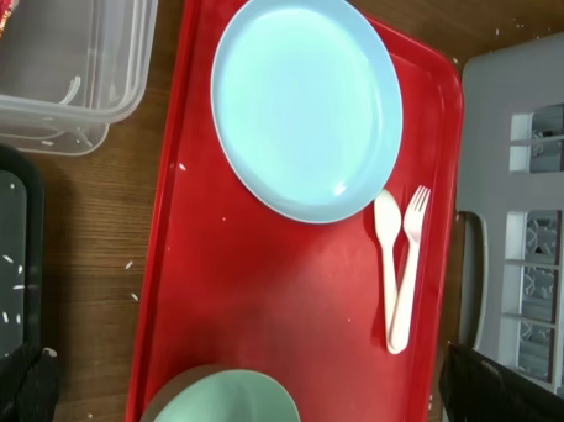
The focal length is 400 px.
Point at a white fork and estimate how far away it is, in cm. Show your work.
Location: (417, 205)
Edges: (396, 350), (419, 187)
Size in the image = sqrt((419 - 396)^2 + (350 - 187)^2) = 165 px
Real size ≈ 15.9 cm
Depth = focal length * real size / size in the image = 400 * 15.9 / 165 = 38.5 cm
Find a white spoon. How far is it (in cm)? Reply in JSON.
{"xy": [385, 207], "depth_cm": 36.9}
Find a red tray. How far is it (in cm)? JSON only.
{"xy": [264, 295], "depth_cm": 32.1}
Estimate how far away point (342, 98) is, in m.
0.349
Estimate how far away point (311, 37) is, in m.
0.332
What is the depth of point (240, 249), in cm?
31.0
